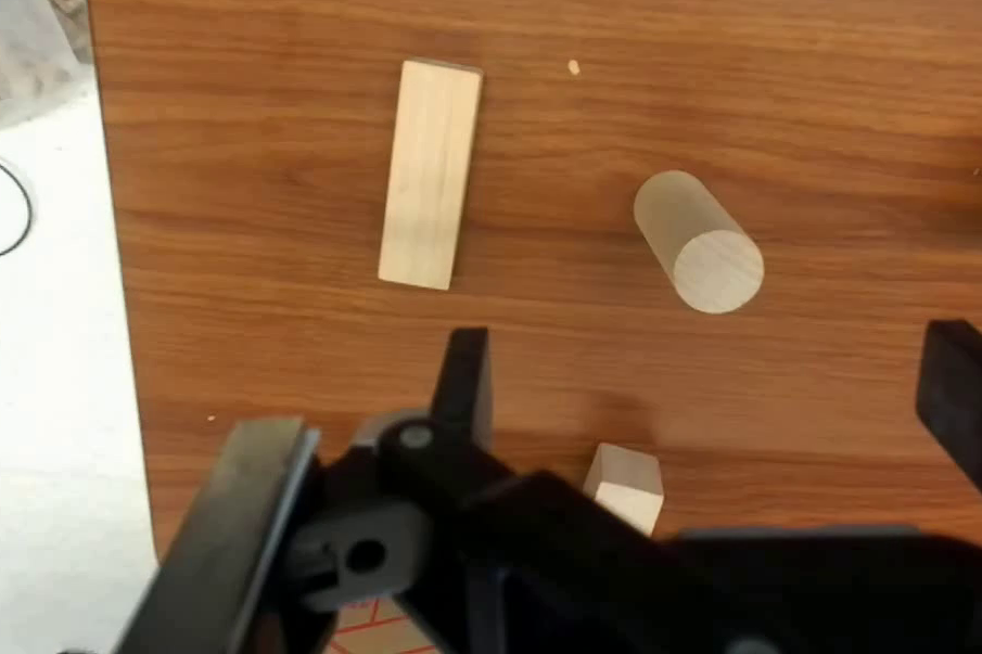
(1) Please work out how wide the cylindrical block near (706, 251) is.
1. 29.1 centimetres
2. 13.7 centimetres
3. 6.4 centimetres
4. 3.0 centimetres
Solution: 4
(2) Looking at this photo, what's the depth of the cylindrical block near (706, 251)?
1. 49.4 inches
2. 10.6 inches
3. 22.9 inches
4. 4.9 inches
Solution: 2
